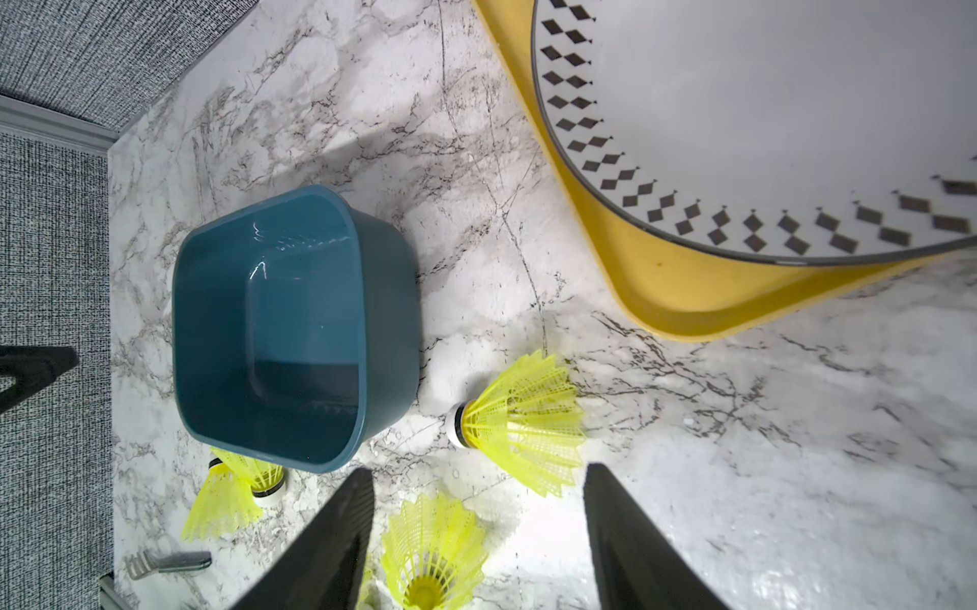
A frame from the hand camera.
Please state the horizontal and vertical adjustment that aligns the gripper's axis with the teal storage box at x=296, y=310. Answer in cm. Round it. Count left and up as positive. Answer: [17, -7]
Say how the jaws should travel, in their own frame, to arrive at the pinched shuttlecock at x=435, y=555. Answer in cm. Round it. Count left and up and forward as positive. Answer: [3, -15, 6]
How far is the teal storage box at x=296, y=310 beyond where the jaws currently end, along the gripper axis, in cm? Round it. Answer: 22
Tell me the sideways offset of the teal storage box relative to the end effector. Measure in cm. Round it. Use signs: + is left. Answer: 17
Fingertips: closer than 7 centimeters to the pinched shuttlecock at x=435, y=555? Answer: no
